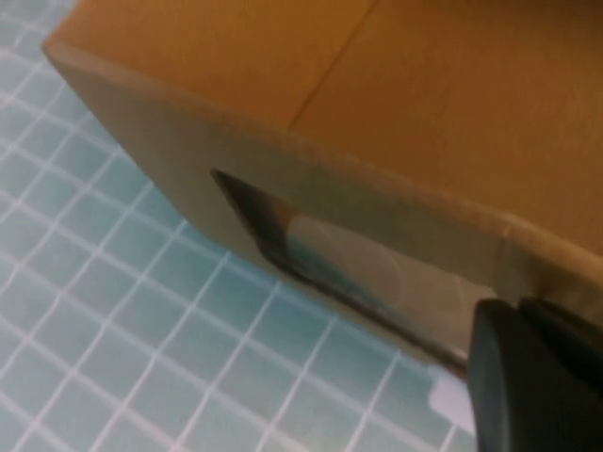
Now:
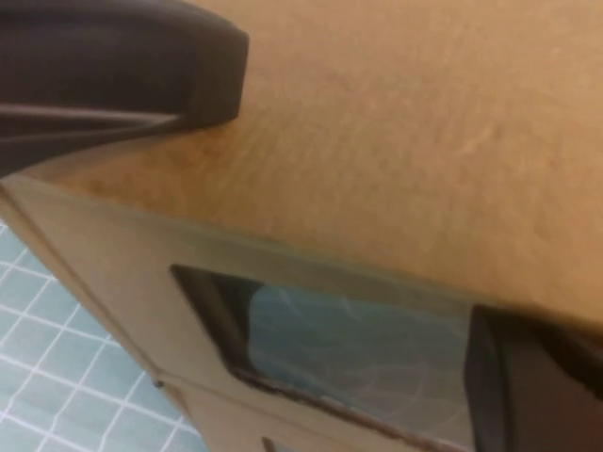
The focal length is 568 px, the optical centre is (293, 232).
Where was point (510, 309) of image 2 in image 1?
on the gripper
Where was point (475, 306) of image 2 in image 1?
on the gripper
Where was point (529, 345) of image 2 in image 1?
on the gripper
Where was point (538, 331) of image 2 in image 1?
on the gripper
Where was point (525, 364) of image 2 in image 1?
on the gripper
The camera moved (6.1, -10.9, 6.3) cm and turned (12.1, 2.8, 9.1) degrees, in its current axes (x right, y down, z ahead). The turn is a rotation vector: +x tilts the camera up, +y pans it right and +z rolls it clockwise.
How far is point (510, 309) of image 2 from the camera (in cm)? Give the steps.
Match in image 1: it moves with the camera, so can't triangulate
Depth by eye: about 9.8 cm
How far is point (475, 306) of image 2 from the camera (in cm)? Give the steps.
Match in image 1: it moves with the camera, so can't triangulate
Depth by eye: about 10.4 cm
